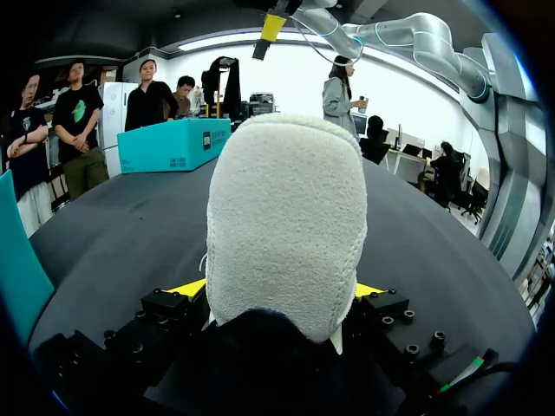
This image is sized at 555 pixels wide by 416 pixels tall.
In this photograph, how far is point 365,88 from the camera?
7.889ft

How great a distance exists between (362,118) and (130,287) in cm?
345.3

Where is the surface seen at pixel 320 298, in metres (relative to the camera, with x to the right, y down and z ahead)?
(0.015, 0.030, 0.057)

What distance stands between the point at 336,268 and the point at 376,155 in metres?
2.190

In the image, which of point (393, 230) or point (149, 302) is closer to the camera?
point (149, 302)

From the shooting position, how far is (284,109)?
2.695m

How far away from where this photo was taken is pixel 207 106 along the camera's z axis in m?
2.224

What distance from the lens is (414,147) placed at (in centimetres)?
234.9

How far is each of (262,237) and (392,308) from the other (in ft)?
0.219

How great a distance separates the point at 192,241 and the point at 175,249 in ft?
0.070

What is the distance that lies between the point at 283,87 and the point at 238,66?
97.0 centimetres

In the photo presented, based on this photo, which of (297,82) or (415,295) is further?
(297,82)

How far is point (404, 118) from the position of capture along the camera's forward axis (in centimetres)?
250.9

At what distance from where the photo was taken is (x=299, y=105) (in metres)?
2.654

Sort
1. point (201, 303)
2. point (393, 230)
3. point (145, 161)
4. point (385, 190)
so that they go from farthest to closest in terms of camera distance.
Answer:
point (145, 161) → point (385, 190) → point (393, 230) → point (201, 303)

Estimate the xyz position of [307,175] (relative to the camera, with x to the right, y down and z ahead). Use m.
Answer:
(0.009, -0.011, 0.052)

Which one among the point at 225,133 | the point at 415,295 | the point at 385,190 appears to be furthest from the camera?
the point at 225,133

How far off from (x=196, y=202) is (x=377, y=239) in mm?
269

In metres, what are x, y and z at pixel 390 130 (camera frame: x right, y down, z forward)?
(2.074, -1.483, 2.605)

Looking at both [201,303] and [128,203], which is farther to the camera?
[128,203]

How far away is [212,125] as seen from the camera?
522 mm

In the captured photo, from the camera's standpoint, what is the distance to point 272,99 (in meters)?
2.364

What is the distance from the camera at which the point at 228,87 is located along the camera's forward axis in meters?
1.874
